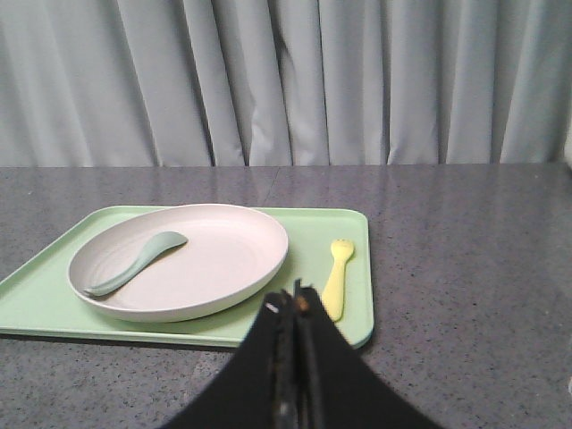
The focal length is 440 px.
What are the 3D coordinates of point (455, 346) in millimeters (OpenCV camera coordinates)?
(139, 115, 358)

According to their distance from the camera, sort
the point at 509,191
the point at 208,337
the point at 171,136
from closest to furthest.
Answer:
the point at 208,337
the point at 509,191
the point at 171,136

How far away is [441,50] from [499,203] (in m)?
0.274

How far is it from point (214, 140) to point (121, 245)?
13.80 inches

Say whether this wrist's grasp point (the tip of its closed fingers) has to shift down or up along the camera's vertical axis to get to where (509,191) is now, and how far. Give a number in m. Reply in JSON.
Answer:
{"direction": "up", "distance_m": 0.050}

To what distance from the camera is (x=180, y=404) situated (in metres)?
0.319

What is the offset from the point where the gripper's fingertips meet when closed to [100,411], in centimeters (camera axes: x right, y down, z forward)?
(-13.3, 11.6, 20.1)

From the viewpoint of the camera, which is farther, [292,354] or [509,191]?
[509,191]

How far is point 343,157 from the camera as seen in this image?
0.812 metres

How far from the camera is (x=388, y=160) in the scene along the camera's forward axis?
0.807 meters

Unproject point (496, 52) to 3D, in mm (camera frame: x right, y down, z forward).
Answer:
(340, -242, 708)

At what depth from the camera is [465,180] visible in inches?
27.53

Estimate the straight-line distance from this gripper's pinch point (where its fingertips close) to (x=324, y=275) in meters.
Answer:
0.349

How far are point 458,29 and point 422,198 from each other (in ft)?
0.926

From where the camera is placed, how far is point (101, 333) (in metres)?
0.380

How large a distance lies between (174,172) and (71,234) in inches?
10.78

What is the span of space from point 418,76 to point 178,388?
60.9cm

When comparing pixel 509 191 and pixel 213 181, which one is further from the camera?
pixel 213 181

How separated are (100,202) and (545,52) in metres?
0.728

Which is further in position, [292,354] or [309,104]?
[309,104]

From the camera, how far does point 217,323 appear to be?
1.304 ft

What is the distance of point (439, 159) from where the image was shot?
0.796 m

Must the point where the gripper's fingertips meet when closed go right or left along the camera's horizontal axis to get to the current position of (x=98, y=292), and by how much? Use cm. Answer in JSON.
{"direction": "left", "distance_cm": 18.1}

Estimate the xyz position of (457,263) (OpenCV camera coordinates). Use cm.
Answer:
(18.6, 6.3, 47.4)

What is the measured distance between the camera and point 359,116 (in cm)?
78.6

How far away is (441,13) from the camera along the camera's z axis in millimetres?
698

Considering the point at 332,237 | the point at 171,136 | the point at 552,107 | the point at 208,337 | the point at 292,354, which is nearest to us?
the point at 292,354
